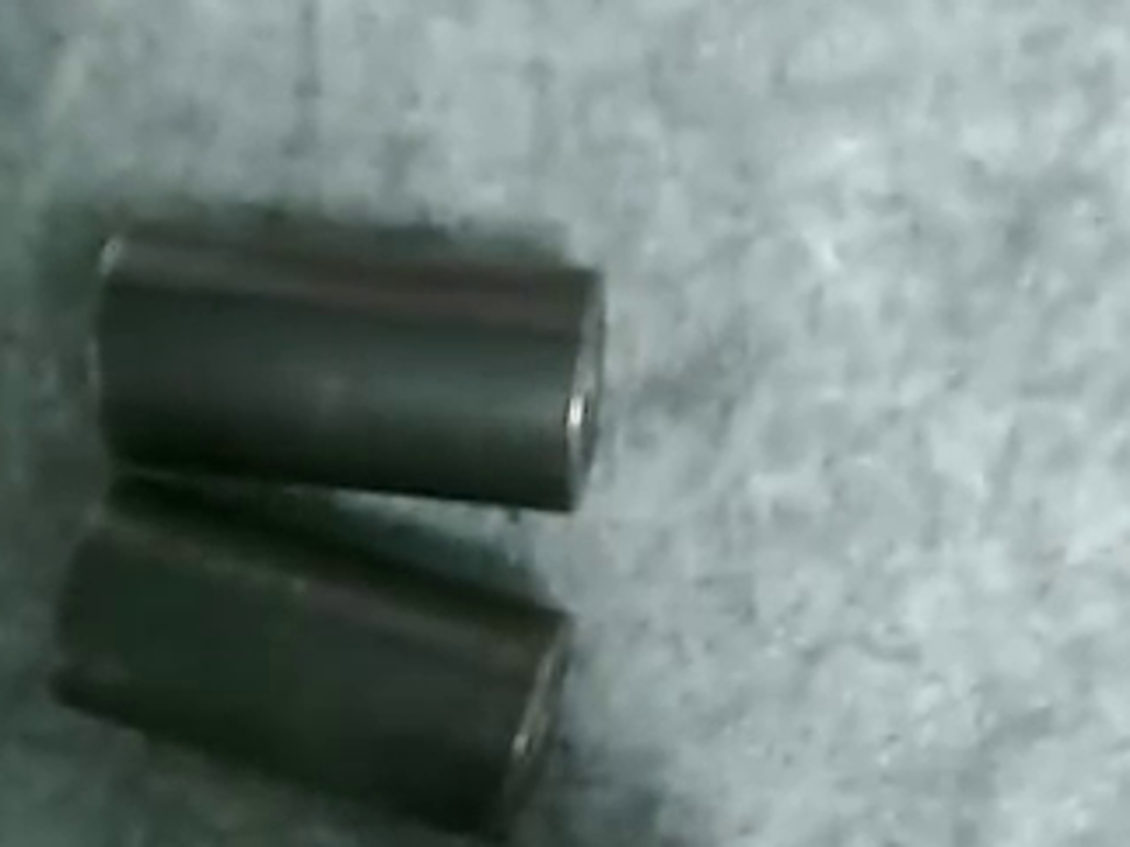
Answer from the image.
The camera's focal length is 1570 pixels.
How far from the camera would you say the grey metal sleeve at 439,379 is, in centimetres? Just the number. 10.5
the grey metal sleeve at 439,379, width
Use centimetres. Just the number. 1.6
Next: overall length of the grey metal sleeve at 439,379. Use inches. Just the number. 1.3
